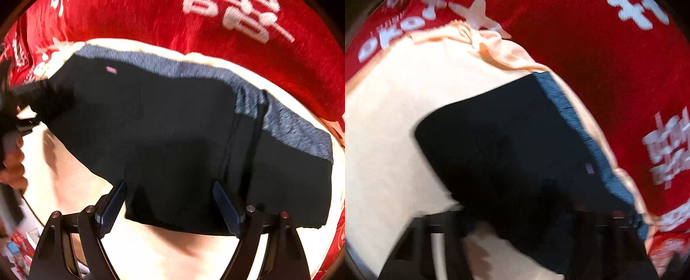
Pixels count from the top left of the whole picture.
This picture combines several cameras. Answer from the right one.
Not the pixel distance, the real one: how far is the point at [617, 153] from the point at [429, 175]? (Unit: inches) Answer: Approximately 12.1 in.
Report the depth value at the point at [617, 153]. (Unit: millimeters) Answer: Approximately 208 mm.
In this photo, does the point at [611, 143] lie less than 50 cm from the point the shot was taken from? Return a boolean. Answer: True
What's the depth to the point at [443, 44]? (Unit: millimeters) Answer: Approximately 155 mm.
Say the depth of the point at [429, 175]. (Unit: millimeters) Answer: Approximately 114 mm.
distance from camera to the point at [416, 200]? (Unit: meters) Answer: Approximately 0.101 m.
